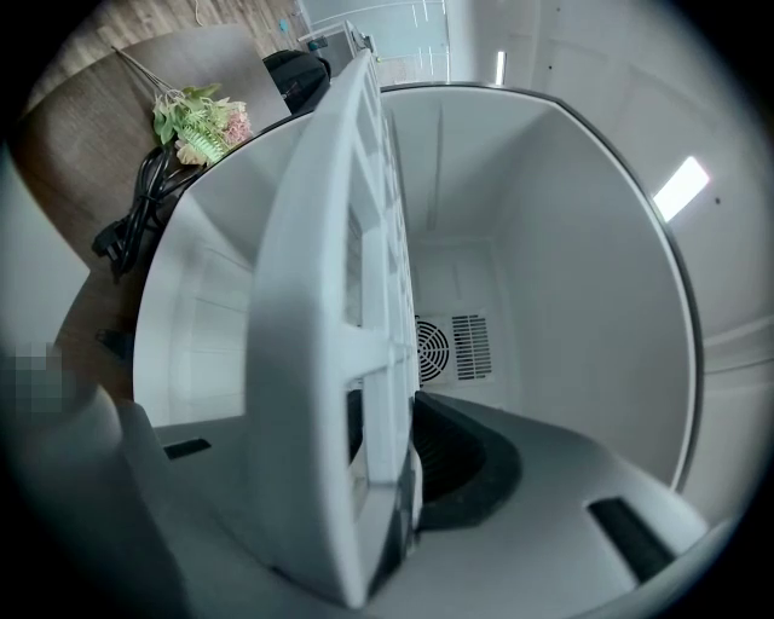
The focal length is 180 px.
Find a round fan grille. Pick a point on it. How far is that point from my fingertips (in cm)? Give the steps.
Where the fingertips would meet: at (378, 392), depth ~ 10.7 cm
Round fan grille: at (433, 345), depth ~ 22.9 cm
Forward = object depth - fingertip depth = 22.9 - 10.7 = 12.2 cm
Right of the fingertips ~ 6.3 cm
Down from the fingertips ~ -0.3 cm
Distance = sqrt(forward**2 + right**2 + down**2) = sqrt(12.2**2 + 6.3**2 + (-0.3)**2) = 13.7 cm
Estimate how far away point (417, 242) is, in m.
0.27
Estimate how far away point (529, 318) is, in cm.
18.7
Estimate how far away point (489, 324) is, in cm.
23.0
